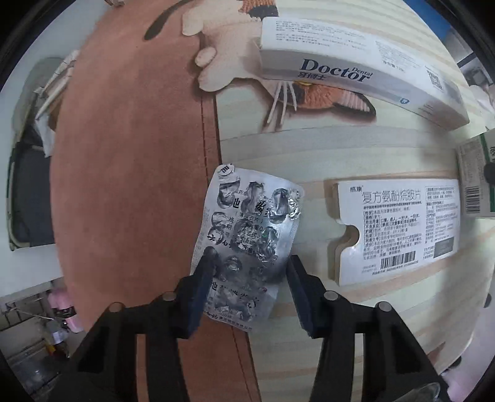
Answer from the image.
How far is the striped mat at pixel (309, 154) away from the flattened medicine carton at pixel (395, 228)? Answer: roughly 8.6cm
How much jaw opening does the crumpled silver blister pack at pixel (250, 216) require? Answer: roughly 6.4cm
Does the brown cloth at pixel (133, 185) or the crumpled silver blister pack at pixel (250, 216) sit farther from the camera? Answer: the brown cloth
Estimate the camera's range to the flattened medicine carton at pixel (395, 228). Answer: roughly 10.9cm
